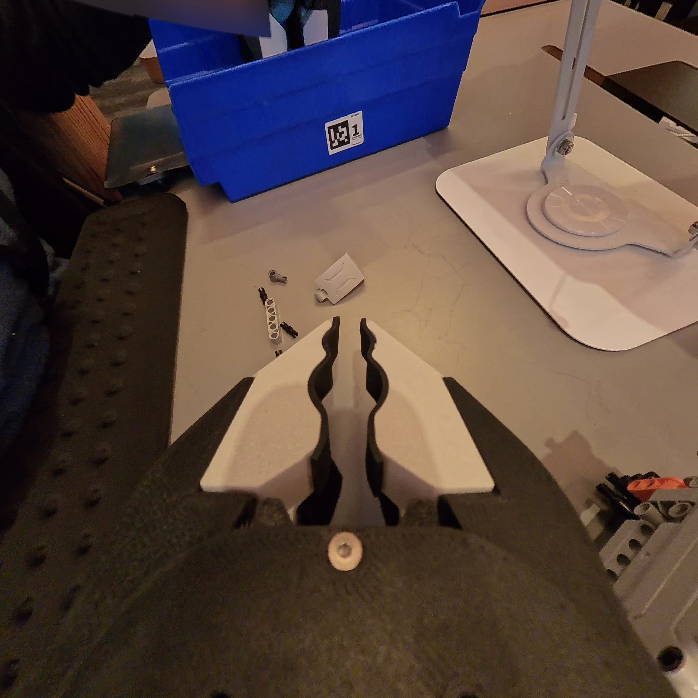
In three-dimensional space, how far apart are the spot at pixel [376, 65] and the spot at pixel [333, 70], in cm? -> 4.0
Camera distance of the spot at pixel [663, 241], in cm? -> 22.0
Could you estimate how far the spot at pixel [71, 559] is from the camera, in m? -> 0.146
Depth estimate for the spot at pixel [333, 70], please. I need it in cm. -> 24.6
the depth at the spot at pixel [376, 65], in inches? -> 10.0
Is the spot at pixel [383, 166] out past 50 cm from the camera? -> No
